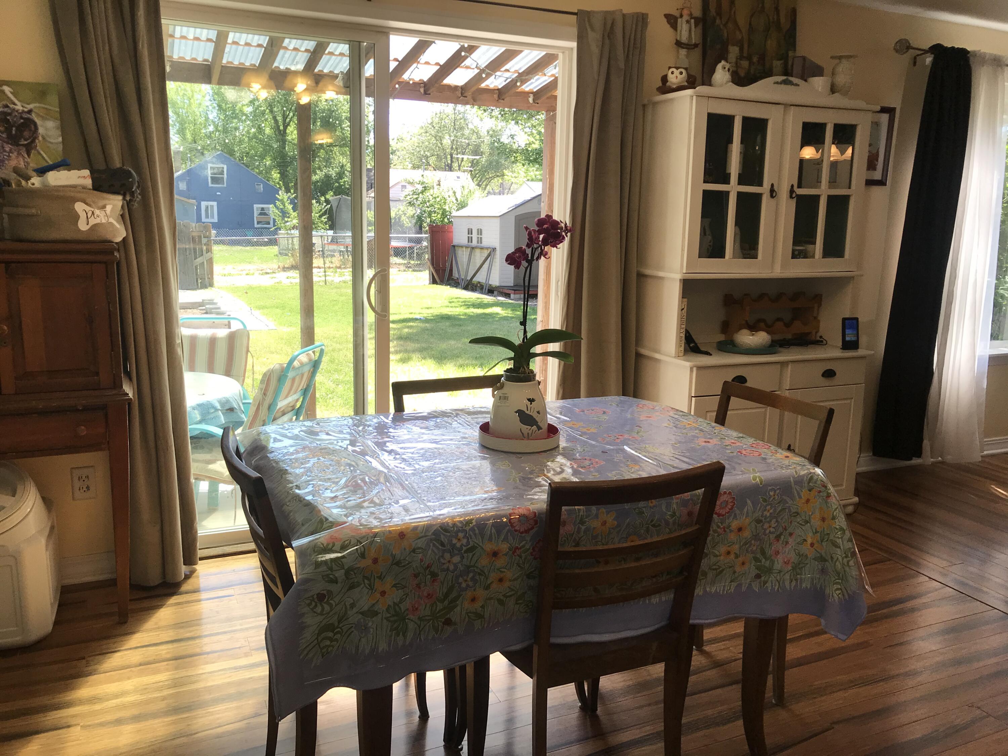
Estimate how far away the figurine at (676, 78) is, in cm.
338.9
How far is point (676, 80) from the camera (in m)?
3.334
